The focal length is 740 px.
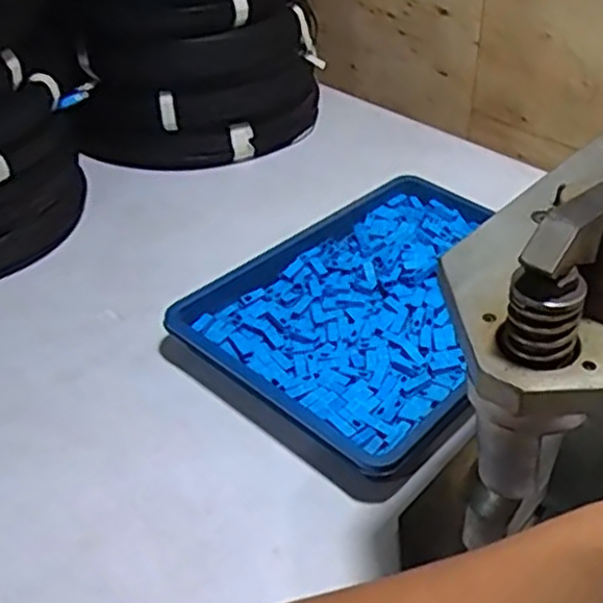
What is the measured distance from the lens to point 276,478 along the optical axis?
0.517 m

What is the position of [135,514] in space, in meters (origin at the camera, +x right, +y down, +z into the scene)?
(-0.106, 0.140, 0.503)

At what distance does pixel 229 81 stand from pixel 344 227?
22.3 cm

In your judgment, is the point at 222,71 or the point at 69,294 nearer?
the point at 69,294

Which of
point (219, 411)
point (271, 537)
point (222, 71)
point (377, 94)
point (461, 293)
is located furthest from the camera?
point (377, 94)

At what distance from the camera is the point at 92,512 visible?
502 millimetres

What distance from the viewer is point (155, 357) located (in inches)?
24.72

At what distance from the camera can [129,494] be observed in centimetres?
51.7

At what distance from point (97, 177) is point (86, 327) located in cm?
21.0

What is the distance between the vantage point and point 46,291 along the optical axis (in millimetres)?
691

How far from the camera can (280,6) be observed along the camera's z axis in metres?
0.804

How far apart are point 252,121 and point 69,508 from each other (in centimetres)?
47.9

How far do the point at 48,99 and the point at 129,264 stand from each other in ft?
0.511

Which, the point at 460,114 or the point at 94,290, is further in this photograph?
the point at 460,114

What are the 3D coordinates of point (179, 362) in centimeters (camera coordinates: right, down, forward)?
(-9.5, 5.0, 61.5)

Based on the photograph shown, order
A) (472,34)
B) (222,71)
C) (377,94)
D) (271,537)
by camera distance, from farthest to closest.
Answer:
(377,94), (472,34), (222,71), (271,537)

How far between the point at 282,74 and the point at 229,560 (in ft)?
1.779

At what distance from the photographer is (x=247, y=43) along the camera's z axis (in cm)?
78.8

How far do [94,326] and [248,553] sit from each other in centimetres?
26.5

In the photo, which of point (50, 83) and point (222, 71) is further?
point (222, 71)

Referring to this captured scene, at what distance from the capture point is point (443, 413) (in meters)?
0.510

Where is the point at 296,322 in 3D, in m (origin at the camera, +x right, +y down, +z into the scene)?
(-0.002, 0.018, 0.630)

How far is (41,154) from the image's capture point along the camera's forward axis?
682mm
